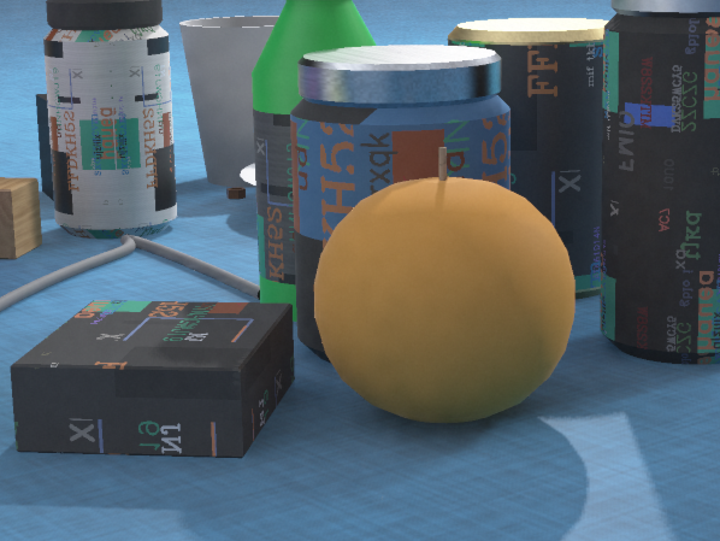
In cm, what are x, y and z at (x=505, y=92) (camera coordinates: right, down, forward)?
(5.8, -7.1, 68.5)

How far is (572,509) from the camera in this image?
1.546 feet

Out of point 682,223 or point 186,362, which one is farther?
point 682,223

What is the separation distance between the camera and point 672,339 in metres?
0.602

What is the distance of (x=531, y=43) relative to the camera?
0.678m

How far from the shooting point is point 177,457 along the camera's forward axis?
52.2 centimetres

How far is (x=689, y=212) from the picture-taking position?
0.591 m

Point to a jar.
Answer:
(110, 113)

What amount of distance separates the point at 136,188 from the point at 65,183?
0.117 feet

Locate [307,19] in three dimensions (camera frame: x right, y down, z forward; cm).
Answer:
(-2.0, -9.6, 66.5)

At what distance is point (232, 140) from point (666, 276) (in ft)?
1.405

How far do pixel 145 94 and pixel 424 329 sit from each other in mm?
364

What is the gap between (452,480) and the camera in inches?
19.54

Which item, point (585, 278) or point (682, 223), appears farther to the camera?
point (585, 278)

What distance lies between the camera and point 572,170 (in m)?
0.690

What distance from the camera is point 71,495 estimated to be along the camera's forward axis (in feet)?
1.611

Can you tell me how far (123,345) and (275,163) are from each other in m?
0.151
